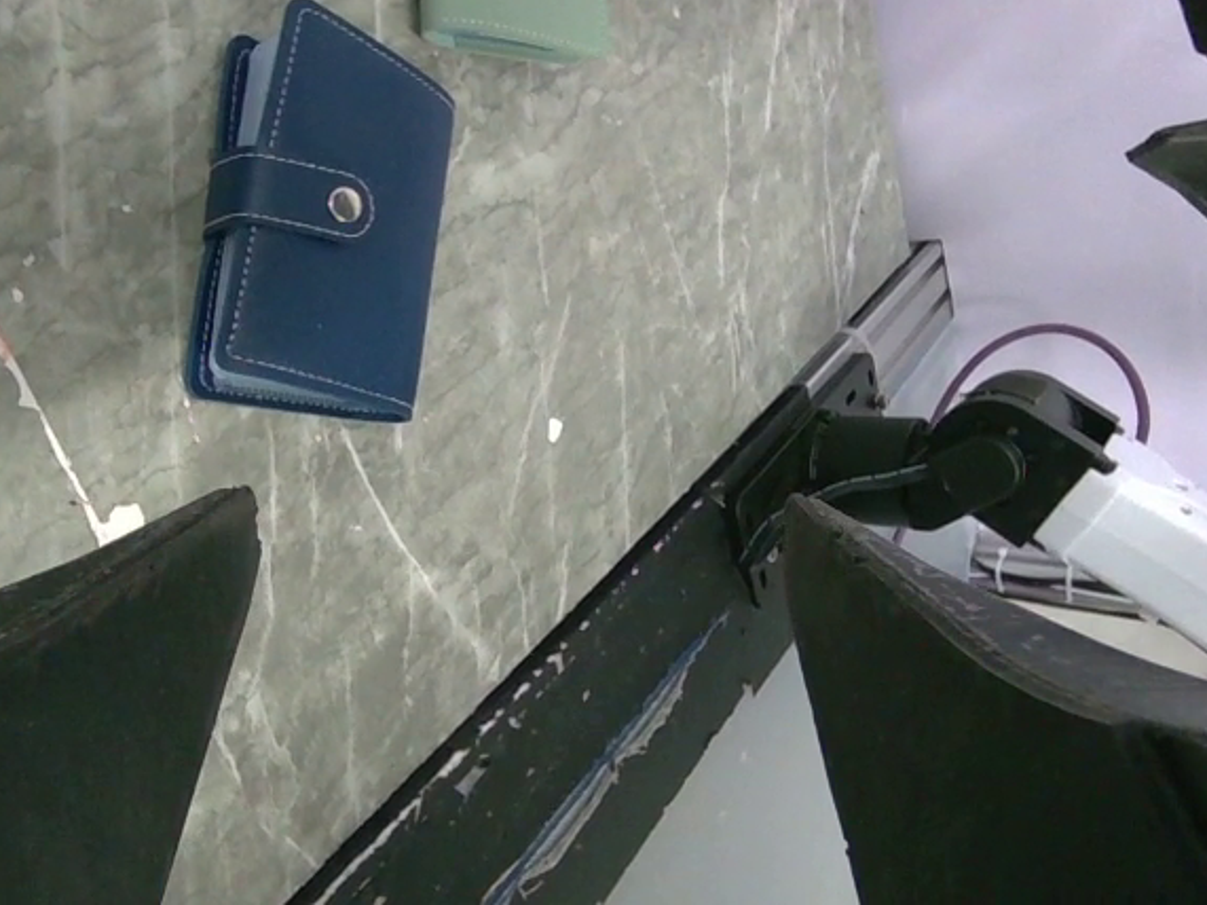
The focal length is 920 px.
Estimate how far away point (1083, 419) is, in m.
0.455
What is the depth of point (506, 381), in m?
0.350
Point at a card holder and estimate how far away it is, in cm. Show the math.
Pixel: (335, 117)
Opposite edges: (207, 192), (437, 224)
Apparent size = √((437 - 207)² + (224 - 192)²) = 232 px
True size ≈ 6.9 cm
Depth = focal length · true size / apparent size = 920 · 6.9 / 232 = 27.4 cm
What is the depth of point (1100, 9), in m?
0.593
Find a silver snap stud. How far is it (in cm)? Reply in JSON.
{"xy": [347, 201], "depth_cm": 25.3}
